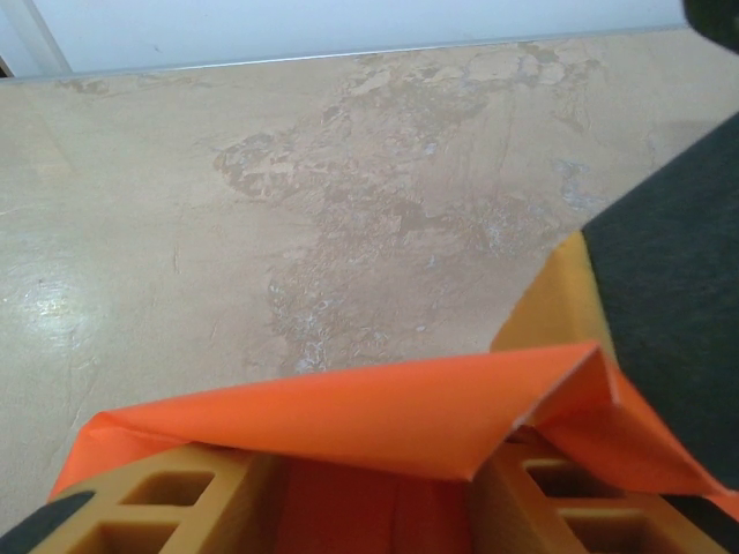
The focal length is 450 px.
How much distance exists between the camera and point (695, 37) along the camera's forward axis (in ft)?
1.581

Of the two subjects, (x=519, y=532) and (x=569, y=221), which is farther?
(x=569, y=221)

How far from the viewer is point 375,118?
1.311ft

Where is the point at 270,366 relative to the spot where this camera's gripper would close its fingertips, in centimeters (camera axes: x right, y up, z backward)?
(-5.6, -2.0, -17.1)

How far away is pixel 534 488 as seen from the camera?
63mm

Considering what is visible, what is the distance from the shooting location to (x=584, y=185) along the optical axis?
1.156 feet

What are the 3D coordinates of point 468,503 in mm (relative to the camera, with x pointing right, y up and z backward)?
(20, -45, -88)

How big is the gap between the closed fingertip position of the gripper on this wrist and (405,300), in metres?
0.200

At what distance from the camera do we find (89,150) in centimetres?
37.5

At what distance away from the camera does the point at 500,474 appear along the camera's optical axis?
68 millimetres

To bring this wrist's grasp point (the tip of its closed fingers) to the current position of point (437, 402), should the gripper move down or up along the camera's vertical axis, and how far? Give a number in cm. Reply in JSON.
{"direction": "up", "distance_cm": 1.8}

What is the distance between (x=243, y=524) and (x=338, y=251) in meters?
0.252

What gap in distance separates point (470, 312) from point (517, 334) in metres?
0.200

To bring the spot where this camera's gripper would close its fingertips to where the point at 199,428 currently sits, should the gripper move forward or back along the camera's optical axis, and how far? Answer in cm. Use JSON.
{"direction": "back", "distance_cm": 2.1}

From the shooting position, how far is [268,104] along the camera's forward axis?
1.352 feet

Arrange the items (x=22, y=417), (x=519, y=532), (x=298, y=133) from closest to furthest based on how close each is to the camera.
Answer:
(x=519, y=532), (x=22, y=417), (x=298, y=133)

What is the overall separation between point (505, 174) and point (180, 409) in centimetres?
33.2

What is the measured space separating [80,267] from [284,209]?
145 millimetres

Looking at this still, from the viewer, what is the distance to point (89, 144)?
0.379 metres

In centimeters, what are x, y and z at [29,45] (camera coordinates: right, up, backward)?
(-36.6, 24.9, -48.7)

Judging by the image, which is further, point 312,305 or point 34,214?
point 34,214

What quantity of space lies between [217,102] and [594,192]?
1.100ft

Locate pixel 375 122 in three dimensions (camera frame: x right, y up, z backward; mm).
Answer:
(10, 133, -396)

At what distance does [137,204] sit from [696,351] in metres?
0.359

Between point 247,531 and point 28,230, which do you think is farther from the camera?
point 28,230

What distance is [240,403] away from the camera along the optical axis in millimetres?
70

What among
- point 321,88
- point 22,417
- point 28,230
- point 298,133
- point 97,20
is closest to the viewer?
point 22,417
